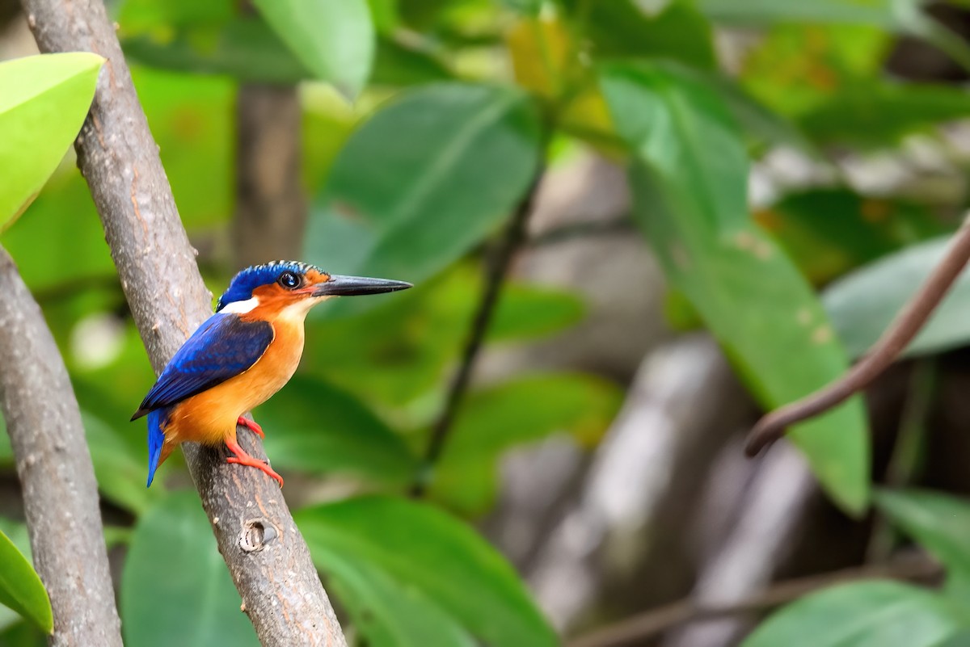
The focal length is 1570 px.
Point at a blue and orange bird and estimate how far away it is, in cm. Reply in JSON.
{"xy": [242, 358], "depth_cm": 59.8}
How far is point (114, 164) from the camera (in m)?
0.638
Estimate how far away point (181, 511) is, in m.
0.886
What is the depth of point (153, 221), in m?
0.628
